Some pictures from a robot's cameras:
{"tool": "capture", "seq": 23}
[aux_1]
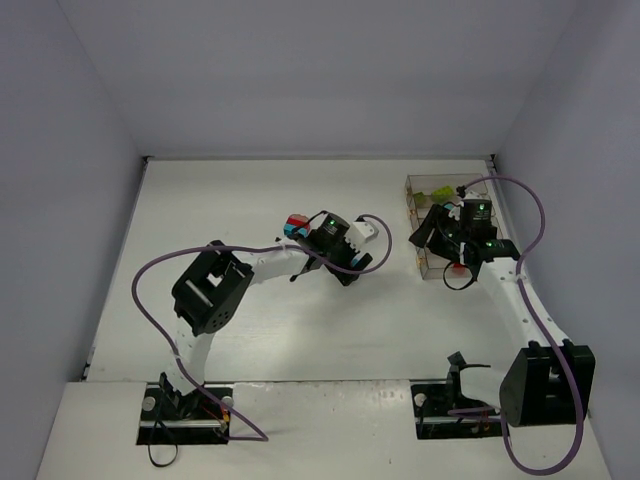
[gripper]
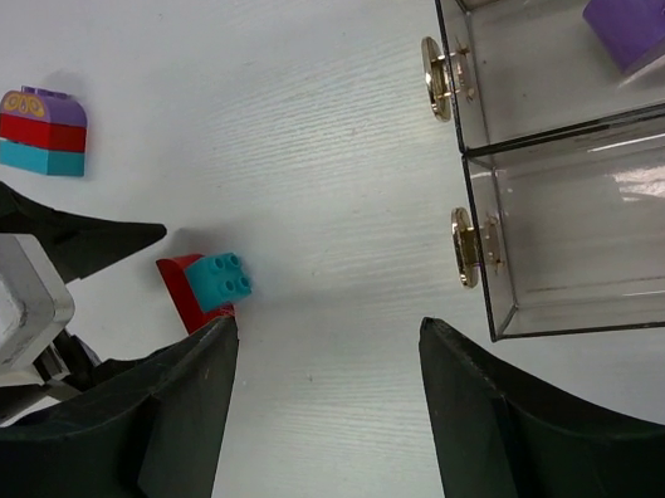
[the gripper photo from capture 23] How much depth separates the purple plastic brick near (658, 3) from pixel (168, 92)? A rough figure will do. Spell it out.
one hundred sixty-one millimetres
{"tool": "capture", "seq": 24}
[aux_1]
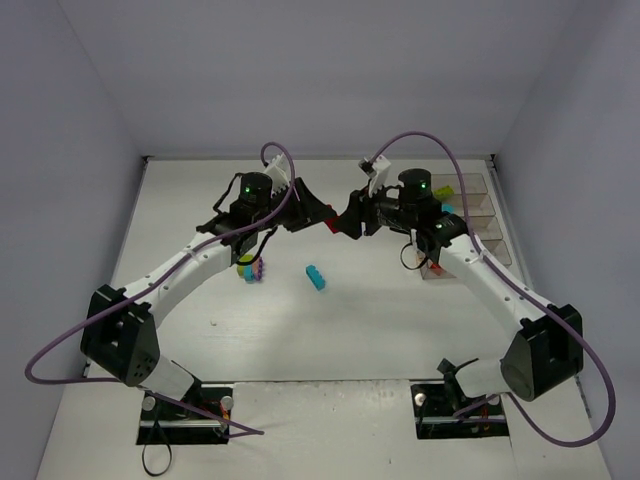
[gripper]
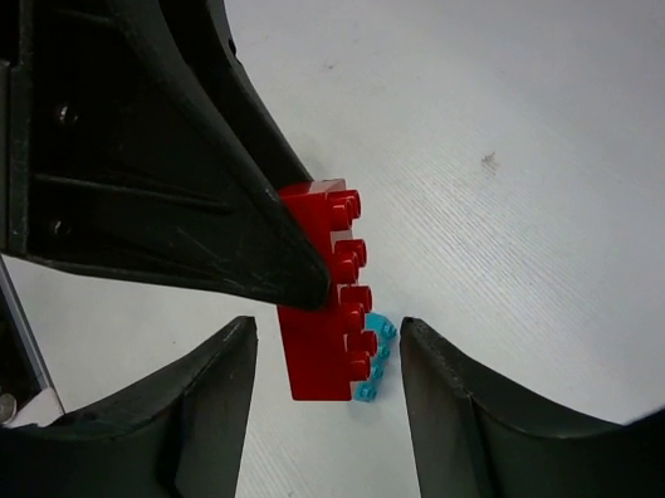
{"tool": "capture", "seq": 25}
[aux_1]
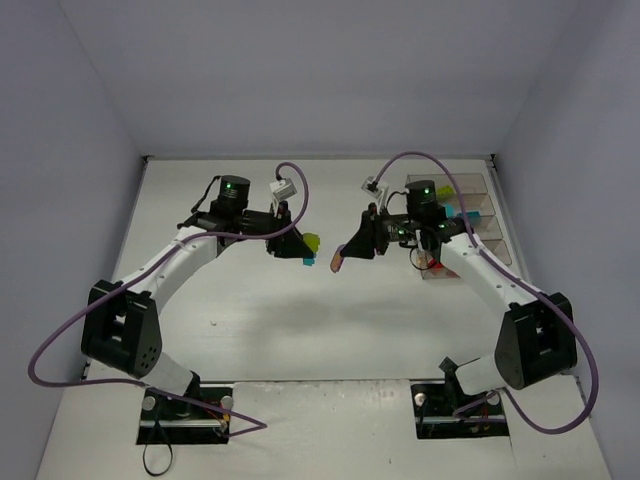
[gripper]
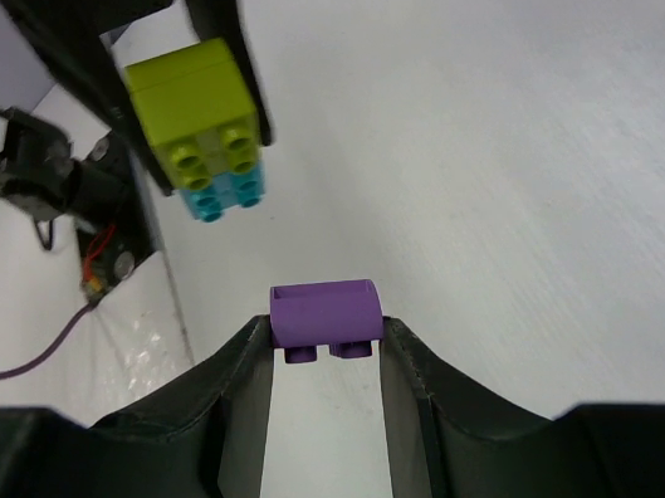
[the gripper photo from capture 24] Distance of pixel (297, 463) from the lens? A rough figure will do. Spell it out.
three hundred seventy-five millimetres
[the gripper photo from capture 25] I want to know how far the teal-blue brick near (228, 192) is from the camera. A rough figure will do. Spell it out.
one hundred seventy-nine millimetres
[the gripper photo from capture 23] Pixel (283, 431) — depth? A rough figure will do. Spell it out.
three hundred thirty-three millimetres
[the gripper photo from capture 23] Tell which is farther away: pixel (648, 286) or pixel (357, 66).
pixel (357, 66)
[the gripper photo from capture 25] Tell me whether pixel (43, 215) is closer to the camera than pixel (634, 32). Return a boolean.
false
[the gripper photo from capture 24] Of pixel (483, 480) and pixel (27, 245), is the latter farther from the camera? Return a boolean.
true
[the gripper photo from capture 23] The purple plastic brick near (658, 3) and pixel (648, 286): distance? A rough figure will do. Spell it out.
one hundred twenty-two millimetres
